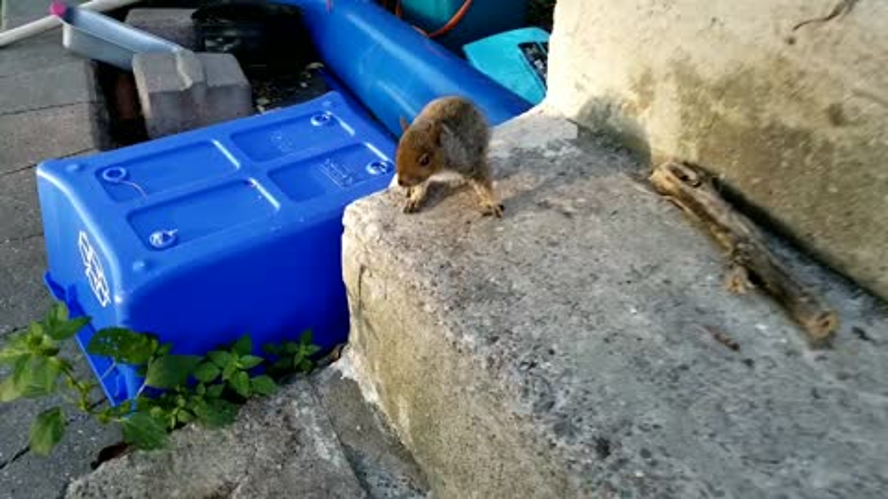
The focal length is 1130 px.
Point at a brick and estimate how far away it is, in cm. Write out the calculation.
Pixel: (189, 91)
Endpoints: (137, 89), (250, 91)
Size in pixels = sqrt((250 - 137)^2 + (91 - 89)^2) = 113 px
Actual size: about 21.0 cm
Depth = focal length * actual size / size in pixels = 1130 * 21.0 / 113 = 210.0 cm
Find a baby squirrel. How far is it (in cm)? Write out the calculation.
Pixel: (446, 150)
Endpoints: (426, 106), (485, 213)
Size in pixels = sqrt((485 - 426)^2 + (213 - 106)^2) = 122 px
Actual size: about 14.8 cm
Depth = focal length * actual size / size in pixels = 1130 * 14.8 / 122 = 137.1 cm
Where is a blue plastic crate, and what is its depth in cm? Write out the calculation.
Pixel: (215, 230)
Endpoints: (49, 285), (393, 170)
Size in pixels = sqrt((393 - 49)^2 + (285 - 170)^2) = 363 px
Actual size: about 48.1 cm
Depth = focal length * actual size / size in pixels = 1130 * 48.1 / 363 = 149.7 cm
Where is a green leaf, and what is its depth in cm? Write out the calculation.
Pixel: (123, 344)
Endpoints: (89, 340), (156, 348)
Size in pixels = sqrt((156 - 89)^2 + (348 - 340)^2) = 67 px
Actual size: about 8.0 cm
Depth = focal length * actual size / size in pixels = 1130 * 8.0 / 67 = 134.9 cm
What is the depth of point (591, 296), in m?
1.231
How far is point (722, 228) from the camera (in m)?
1.283
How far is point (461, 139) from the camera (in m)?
1.359
